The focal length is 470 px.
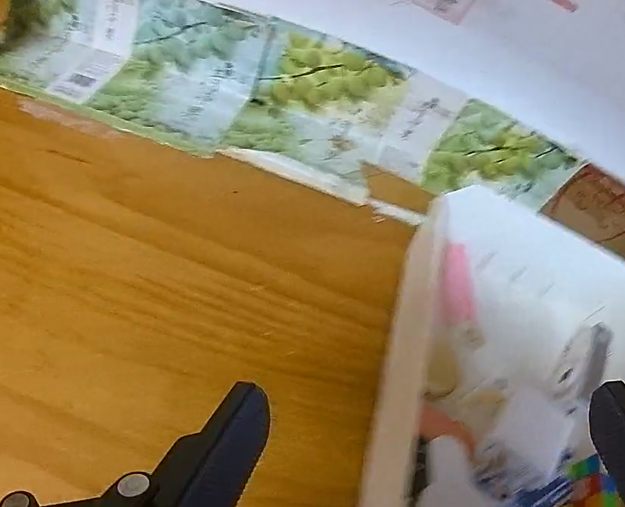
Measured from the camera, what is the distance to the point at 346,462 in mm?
296

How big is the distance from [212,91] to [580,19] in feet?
1.25

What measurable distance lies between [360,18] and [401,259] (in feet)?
0.77

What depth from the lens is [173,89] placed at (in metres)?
0.47

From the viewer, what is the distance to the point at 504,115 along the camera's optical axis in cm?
43.9

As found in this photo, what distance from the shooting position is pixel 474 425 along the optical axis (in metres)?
0.30

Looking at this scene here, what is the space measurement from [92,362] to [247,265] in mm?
146

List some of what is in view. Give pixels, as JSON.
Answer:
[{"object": "bin", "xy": [409, 302]}]

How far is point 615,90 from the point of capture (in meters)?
0.38

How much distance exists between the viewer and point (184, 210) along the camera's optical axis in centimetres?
38.4

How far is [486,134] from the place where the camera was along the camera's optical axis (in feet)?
1.52

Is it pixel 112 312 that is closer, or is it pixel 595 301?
pixel 112 312

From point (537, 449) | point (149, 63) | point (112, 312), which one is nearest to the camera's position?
point (537, 449)

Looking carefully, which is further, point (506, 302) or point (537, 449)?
point (506, 302)

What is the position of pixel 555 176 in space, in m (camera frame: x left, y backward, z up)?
(-0.275, -0.477, 0.092)

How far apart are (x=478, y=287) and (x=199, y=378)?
271mm

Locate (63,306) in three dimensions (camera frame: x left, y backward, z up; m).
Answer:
(0.184, -0.303, -0.036)

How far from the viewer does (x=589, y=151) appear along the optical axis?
44.0 cm
